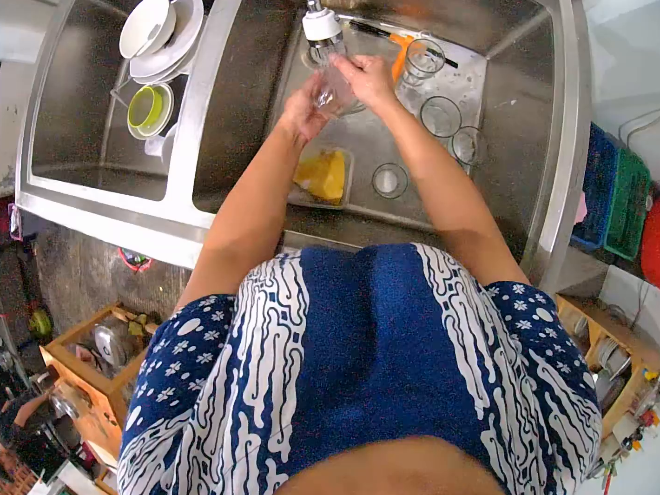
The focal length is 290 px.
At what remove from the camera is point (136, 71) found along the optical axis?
49.3 cm

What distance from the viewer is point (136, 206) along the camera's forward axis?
377mm

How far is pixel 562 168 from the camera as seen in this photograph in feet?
1.026

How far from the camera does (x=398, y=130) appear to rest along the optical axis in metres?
0.351

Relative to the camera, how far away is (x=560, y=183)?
0.319 metres

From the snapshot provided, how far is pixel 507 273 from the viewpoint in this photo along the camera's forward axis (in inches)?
9.92

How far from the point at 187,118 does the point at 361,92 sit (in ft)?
0.818

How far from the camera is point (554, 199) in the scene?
0.330 metres

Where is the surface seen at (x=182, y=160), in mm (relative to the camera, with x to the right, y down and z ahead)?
(-214, -126, 362)

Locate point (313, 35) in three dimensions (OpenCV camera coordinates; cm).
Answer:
(-2.1, -28.1, 30.3)

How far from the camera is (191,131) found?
350 mm

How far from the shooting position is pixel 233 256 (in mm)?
304

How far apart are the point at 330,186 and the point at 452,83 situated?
399 mm

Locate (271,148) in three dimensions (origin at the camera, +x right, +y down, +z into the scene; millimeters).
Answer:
(-80, -135, 367)
